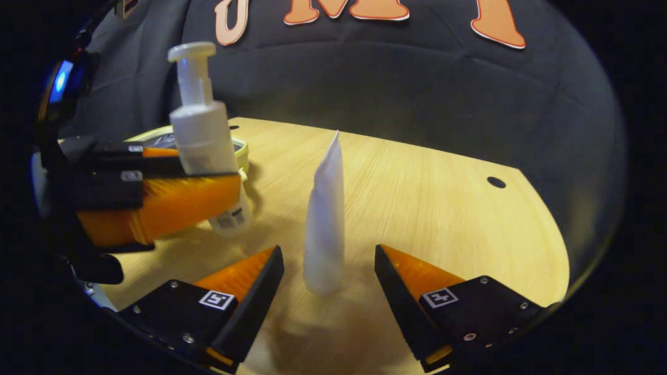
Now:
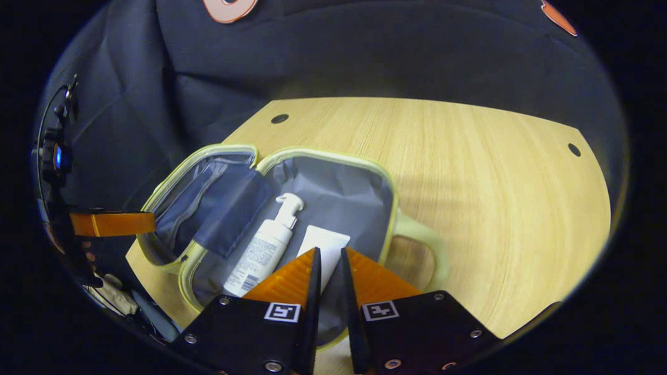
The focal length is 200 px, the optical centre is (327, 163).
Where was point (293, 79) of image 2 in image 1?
[252, 99]
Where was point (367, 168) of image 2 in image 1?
[238, 146]
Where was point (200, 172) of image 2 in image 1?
[161, 141]
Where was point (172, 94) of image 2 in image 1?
[171, 90]
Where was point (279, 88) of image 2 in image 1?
[243, 107]
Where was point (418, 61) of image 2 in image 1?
[335, 92]
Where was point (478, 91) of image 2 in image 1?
[388, 120]
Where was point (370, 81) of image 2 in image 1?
[301, 108]
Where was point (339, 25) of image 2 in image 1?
[286, 61]
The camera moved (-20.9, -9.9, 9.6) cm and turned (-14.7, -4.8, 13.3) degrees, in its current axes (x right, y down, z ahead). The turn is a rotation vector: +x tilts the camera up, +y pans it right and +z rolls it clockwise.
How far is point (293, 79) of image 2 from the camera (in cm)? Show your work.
Same point in image 1: (252, 99)
Lens distortion: too large to triangulate
Depth ≈ 53.8 cm
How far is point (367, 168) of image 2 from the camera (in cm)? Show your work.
Same point in image 1: (238, 146)
Lens distortion: too large to triangulate
Depth ≈ 25.6 cm
